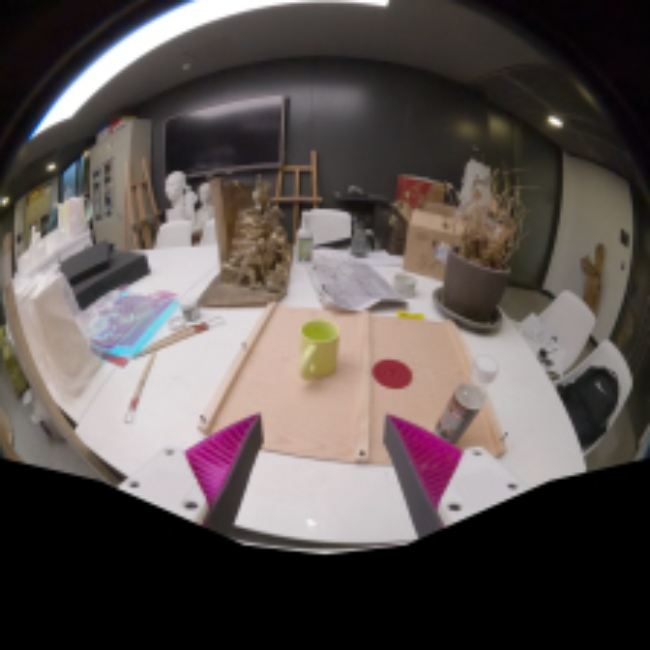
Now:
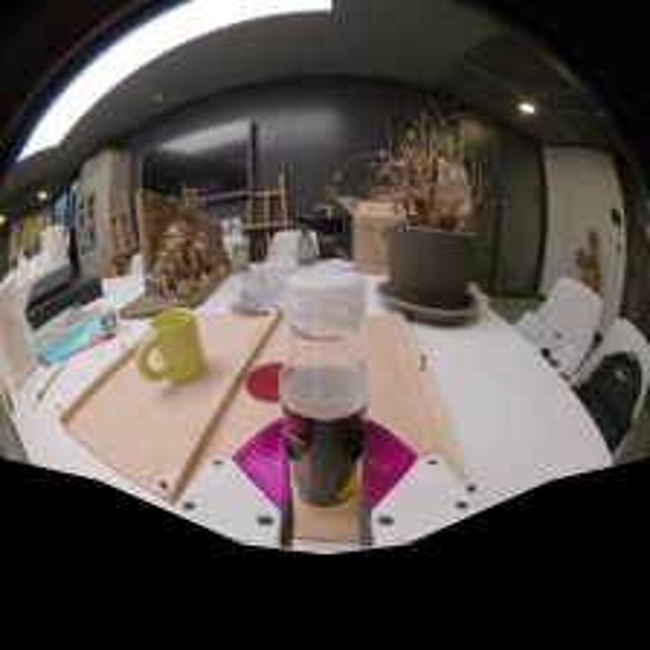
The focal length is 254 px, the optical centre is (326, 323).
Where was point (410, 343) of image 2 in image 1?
[463, 348]
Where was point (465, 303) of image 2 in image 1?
[494, 316]
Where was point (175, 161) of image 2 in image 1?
[202, 129]
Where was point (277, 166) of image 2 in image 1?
[308, 142]
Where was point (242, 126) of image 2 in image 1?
[275, 100]
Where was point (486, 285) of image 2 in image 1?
hidden
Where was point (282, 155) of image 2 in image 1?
[315, 132]
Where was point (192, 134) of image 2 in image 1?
[222, 104]
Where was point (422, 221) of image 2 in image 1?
[474, 254]
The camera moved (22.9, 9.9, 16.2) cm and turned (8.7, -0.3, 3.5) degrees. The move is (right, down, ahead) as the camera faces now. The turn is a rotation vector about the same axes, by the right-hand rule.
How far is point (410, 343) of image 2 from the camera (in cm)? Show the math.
Match in image 1: (463, 348)
Lens distortion: too large to triangulate
Depth ~ 41.6 cm
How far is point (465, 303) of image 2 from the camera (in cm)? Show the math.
Match in image 1: (494, 316)
Lens distortion: too large to triangulate
Depth ~ 56.9 cm
